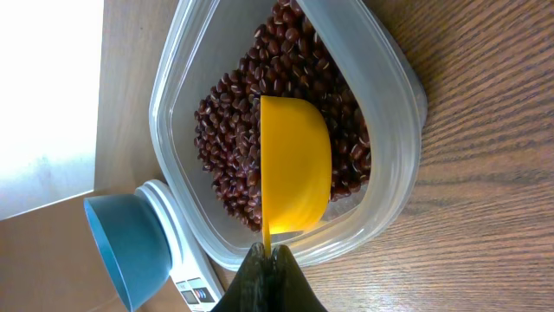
Prompt: small dark red-brown beans visible? Write 1 for yes and 0 for no.
Response: 1

Prompt: Point (541, 33) further away than point (428, 171)? Write 1 for yes and 0 for no.
Response: 0

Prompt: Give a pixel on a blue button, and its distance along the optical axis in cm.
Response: I'd need a view that shows the blue button, and this one doesn't.

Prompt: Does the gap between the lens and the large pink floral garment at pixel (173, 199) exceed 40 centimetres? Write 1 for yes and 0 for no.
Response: I don't see a large pink floral garment.

Prompt: How far does the camera sit from point (54, 270) in cm? Tell me briefly.
Response: Close to 95.6 centimetres.

